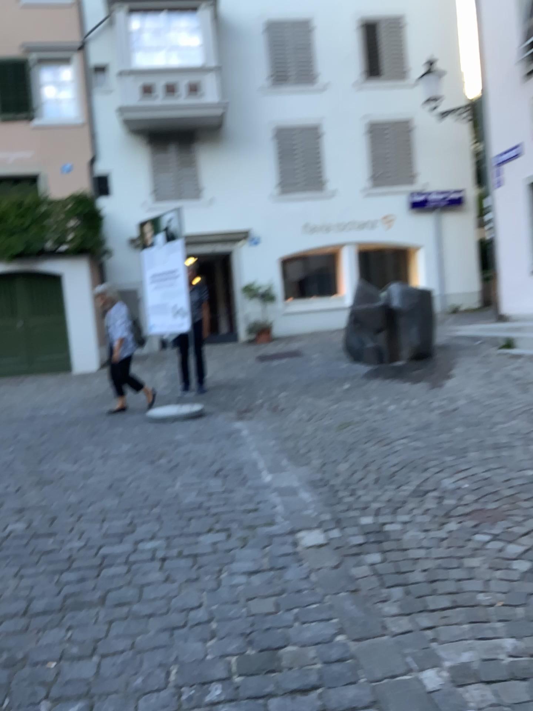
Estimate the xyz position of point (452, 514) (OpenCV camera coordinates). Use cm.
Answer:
(96, 85, 306)

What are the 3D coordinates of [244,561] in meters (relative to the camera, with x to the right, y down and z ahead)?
(-0.10, 0.99, 2.78)

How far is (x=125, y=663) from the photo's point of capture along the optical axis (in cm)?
208

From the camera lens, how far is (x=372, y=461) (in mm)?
4070

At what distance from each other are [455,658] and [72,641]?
54.4 inches

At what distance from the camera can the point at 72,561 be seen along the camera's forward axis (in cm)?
291

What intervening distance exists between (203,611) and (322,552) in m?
0.67

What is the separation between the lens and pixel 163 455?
4586 millimetres

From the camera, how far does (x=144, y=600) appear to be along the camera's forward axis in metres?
2.49

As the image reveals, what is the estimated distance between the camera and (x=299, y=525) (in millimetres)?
3137

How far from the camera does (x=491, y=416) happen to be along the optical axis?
4773 millimetres

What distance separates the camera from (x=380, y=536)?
290 cm

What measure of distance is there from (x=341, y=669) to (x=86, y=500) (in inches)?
88.8

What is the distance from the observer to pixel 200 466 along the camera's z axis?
4266 millimetres

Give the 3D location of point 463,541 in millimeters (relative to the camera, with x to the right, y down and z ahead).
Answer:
(911, 890, 2740)

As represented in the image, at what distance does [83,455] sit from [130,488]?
1023mm
